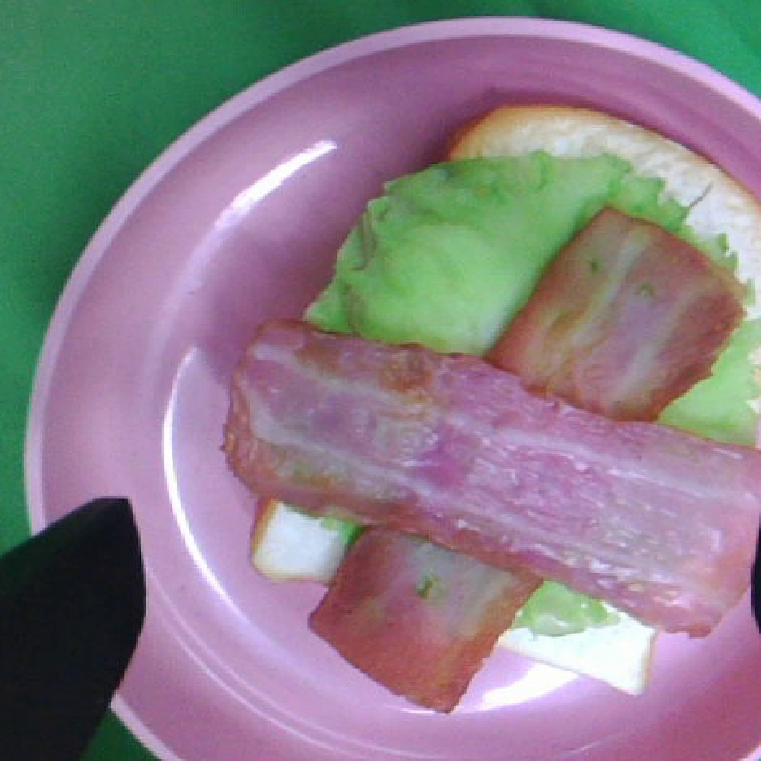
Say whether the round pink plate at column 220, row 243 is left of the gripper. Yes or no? yes
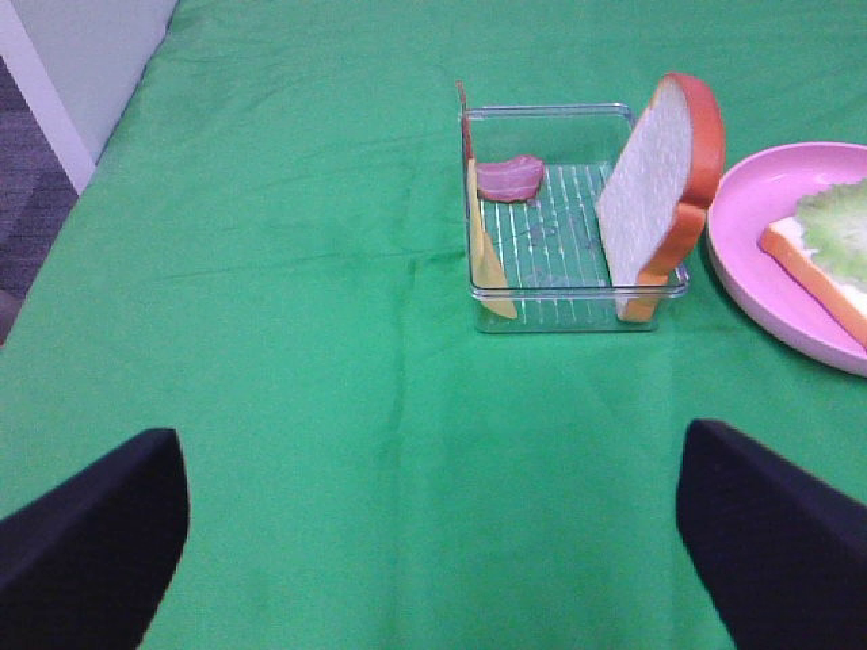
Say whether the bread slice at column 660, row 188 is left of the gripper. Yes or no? no
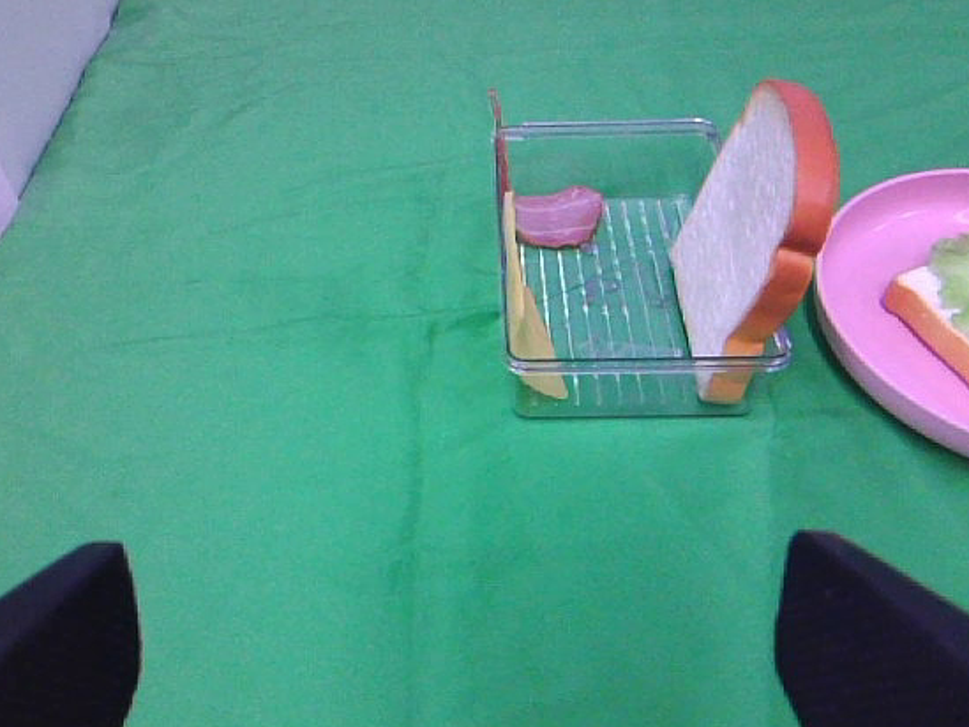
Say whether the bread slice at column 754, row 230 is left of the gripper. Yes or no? no
